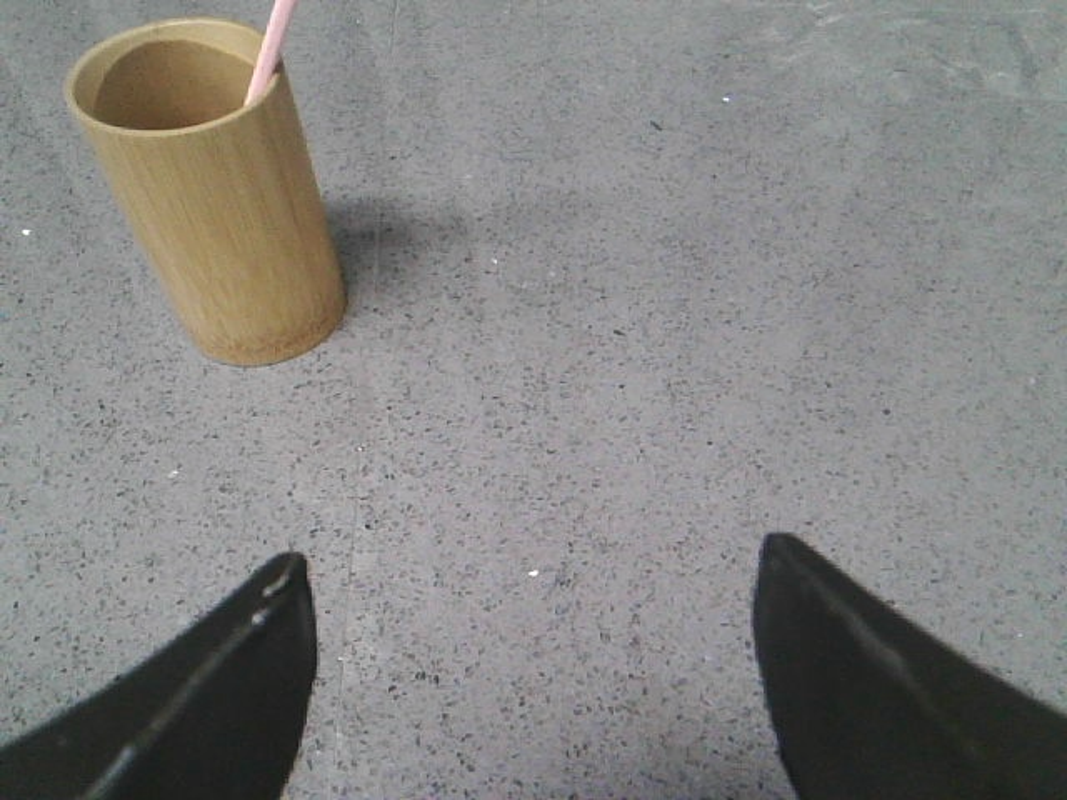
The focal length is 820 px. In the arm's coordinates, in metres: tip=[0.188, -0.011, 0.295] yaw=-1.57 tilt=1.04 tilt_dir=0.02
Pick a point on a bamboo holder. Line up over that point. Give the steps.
Bamboo holder: pixel (209, 174)
Spot straight below the gripper: below the image
Offset right in the image ≈ -0.123 m
Offset up in the image ≈ 0.201 m
Image right, in the arm's axes = (cos(yaw), sin(yaw)) = (cos(-1.57), sin(-1.57)) = (0.001, -1.000)
Image up, in the arm's axes = (-sin(yaw), cos(yaw)) = (1.000, 0.001)
Move = offset right * image right + offset up * image up = -0.123 * (0.001, -1.000) + 0.201 * (1.000, 0.001) = (0.201, 0.123) m
Target = tip + move = (0.188, -0.011) + (0.201, 0.123) = (0.389, 0.112) m
Length of the move = sqrt(0.201^2 + 0.123^2) = 0.236 m
Lined up to begin with (within 0.02 m)? 0.236 >= 0.02, so no
